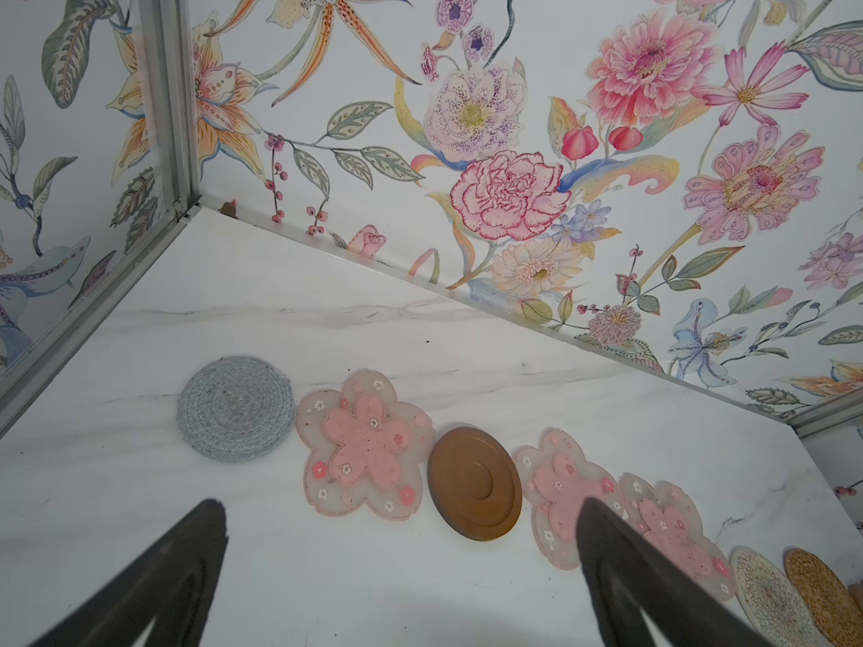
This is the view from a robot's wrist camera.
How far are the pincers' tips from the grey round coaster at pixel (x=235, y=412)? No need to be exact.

Measured from the fingertips, the grey round coaster at pixel (x=235, y=412) is 12 inches away.

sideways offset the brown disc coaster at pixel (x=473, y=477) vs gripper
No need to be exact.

Compared with the fingertips, the brown disc coaster at pixel (x=473, y=477) sits off to the side by 3 inches to the right.

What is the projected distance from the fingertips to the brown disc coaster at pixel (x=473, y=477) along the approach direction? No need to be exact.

The remaining forward travel before the fingers are even with the brown disc coaster at pixel (x=473, y=477) is 9 inches.

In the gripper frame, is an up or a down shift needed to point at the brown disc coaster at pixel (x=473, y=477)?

For pointing at the brown disc coaster at pixel (x=473, y=477), the required vertical shift in gripper coordinates is down.

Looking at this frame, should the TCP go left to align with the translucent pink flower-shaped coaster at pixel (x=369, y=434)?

Yes.

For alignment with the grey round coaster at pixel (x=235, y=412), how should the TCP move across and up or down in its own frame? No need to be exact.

In the gripper's own frame, pointing the fingers straight at the grey round coaster at pixel (x=235, y=412) calls for a shift of 6 inches to the left and 6 inches down.

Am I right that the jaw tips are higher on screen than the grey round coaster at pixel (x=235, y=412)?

No.

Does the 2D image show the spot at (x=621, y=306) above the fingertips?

Yes.

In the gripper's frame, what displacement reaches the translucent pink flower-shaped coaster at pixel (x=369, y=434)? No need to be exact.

The TCP reaches the translucent pink flower-shaped coaster at pixel (x=369, y=434) after a tool-frame translation of 1 inch to the left, 8 inches down and 9 inches forward.

